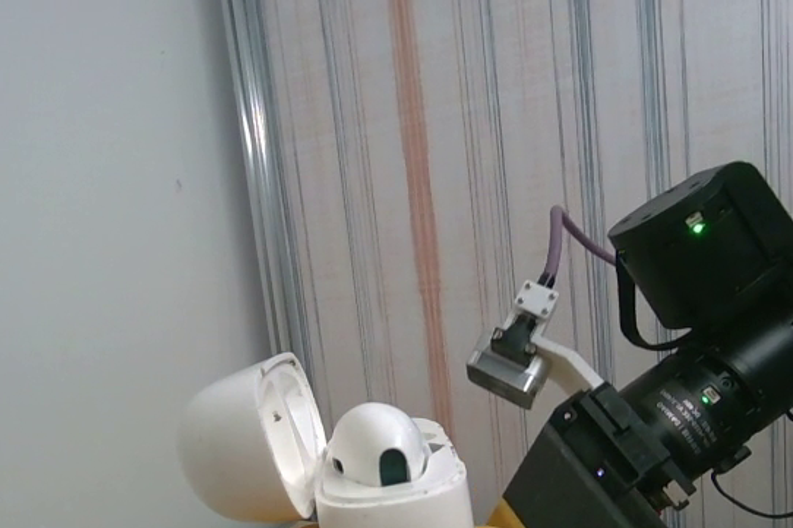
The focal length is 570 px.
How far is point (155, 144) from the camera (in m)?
0.776
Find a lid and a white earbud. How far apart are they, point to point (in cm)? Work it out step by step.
Lid: pixel (252, 432), depth ≈ 7.3 cm
White earbud: pixel (379, 449), depth ≈ 7.0 cm
Gap across the image ≈ 1.6 cm
Depth gap = 7.3 − 7.0 = 0.3 cm
Total distance = √(gap across the image² + depth gap²) = √(1.6² + 0.3²) = 1.6 cm
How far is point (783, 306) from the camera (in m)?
0.275
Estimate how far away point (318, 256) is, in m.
0.872
